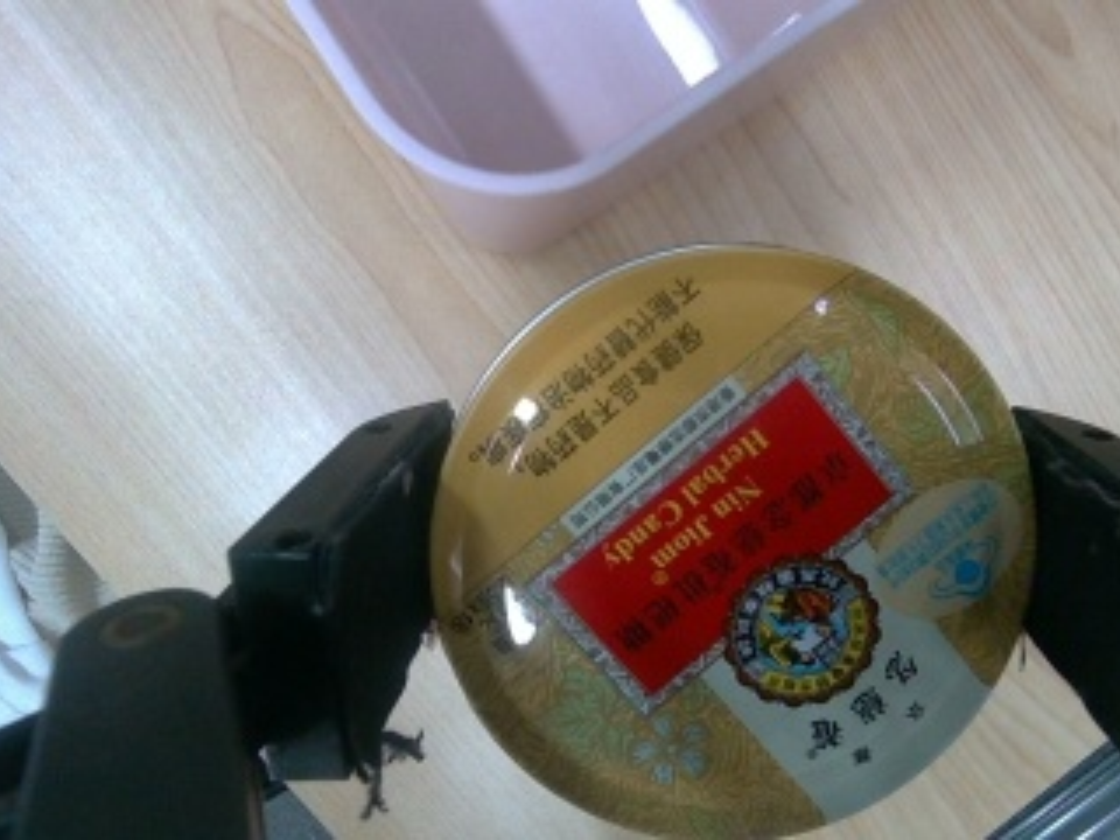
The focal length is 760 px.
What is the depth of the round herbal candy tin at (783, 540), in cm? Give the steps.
True span ≈ 6.7 cm
Endpoints: (435, 540), (1030, 540)
Span in pixels = 1030 - 435 = 595 px
Distance from the camera = focal length · true span / span in pixels = 760 · 6.7 / 595 = 8.6 cm
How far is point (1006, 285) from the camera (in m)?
0.261
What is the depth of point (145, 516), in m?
0.227
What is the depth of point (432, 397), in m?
0.236
